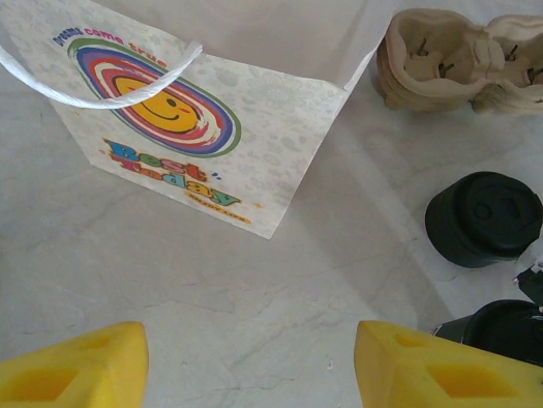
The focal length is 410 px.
Prompt: Compare the depth of the spot at pixel <36, 150> and the spot at pixel <528, 369>. Which is farther?
Response: The spot at pixel <36, 150>

Prompt: Compare the depth of the spot at pixel <58, 167> and the spot at pixel <84, 355>. Which is farther?
Response: The spot at pixel <58, 167>

Prompt: Compare the depth of the spot at pixel <301, 21> and the spot at pixel <409, 251>. Which is farther?
Response: The spot at pixel <409, 251>

